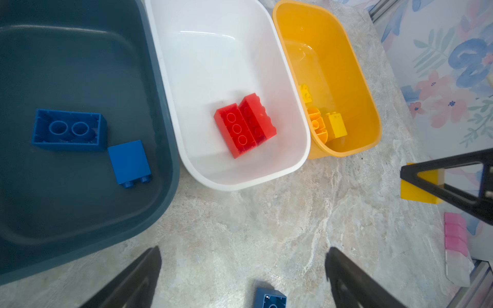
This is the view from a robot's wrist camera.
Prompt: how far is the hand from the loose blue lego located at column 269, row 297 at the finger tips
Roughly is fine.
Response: around 16 centimeters

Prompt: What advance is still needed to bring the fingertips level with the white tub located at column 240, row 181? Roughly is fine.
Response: around 9 centimeters

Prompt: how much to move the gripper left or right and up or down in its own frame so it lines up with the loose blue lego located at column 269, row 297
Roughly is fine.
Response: right: 3 centimeters, down: 14 centimeters

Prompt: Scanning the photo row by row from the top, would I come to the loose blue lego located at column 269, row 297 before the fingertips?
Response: no

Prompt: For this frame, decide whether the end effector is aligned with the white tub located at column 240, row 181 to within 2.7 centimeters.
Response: yes

